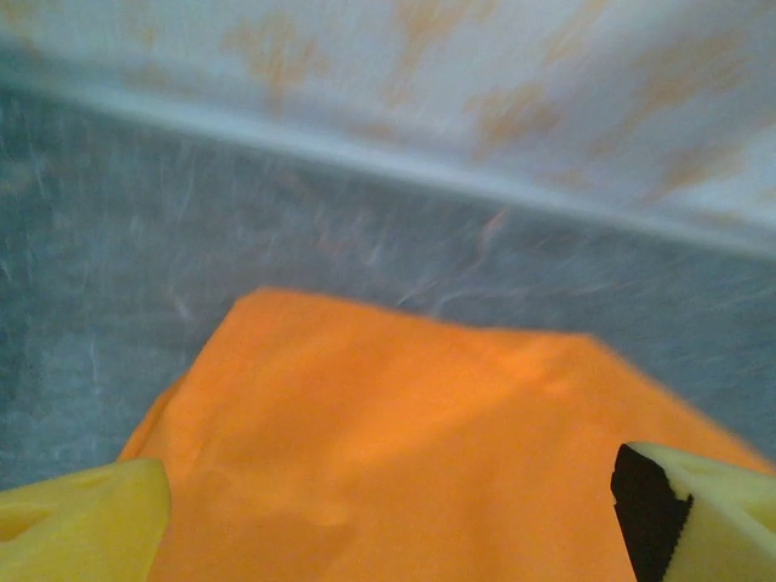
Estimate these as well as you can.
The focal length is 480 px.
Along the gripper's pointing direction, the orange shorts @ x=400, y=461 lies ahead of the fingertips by 109 mm.
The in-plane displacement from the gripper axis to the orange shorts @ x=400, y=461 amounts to 6 mm to the right and 109 mm down.
